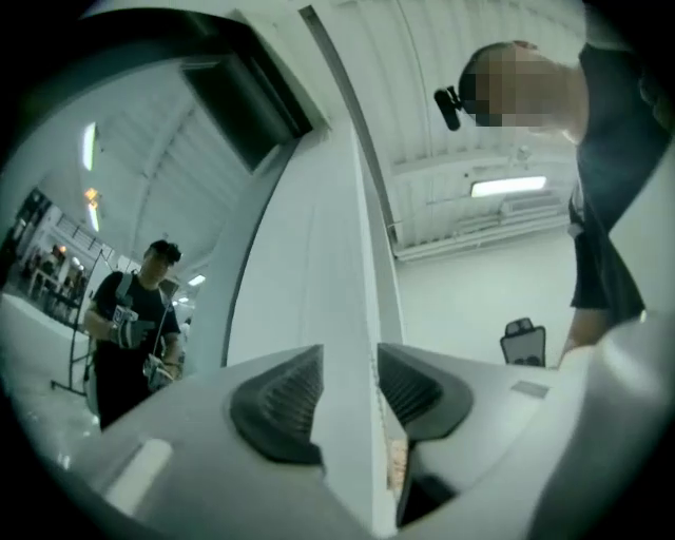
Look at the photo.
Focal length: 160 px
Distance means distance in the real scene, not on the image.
> How far does pixel <362, 268> sit from pixel <406, 295>?
231.5 centimeters
> Going by depth from the camera, is pixel <406, 295> the nearer one relative to pixel <362, 268>? Write 1 for yes and 0 for no.
0
> At what distance from the camera does pixel <271, 307> appear?
30.7 centimeters
> Depth comparison between pixel <362, 303> and pixel <350, 166>: which is farther?
pixel <350, 166>
> I need the actual distance from pixel <330, 145> to pixel <362, 303>, not the on-screen one.
69.7 centimeters
